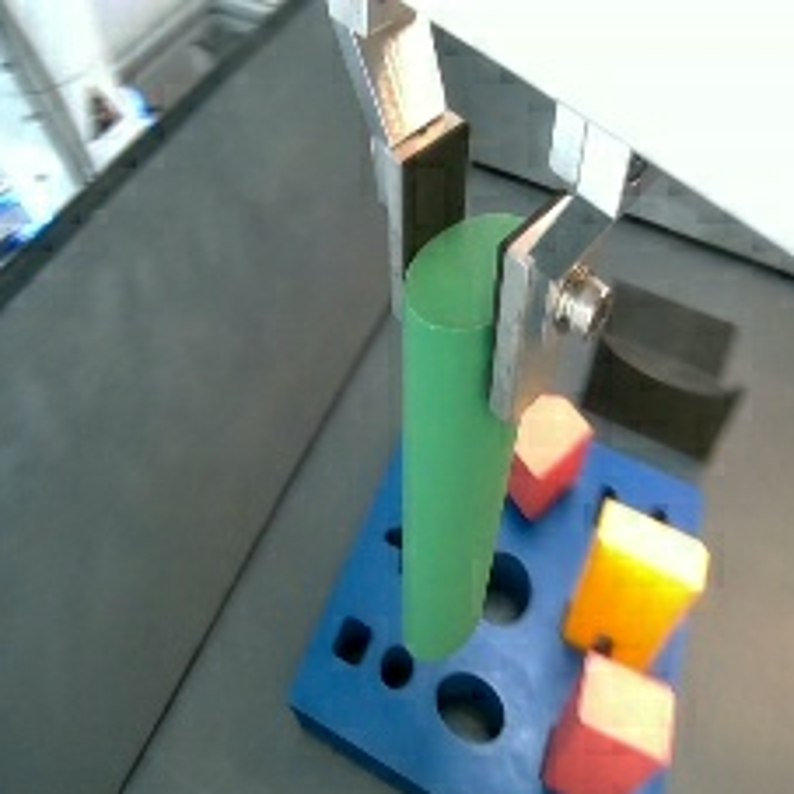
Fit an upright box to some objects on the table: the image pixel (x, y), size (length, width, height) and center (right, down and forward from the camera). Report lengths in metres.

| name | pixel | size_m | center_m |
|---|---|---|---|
| dark gray curved block | [659, 365] | [0.117, 0.110, 0.063] | [0.245, -0.017, 0.491] |

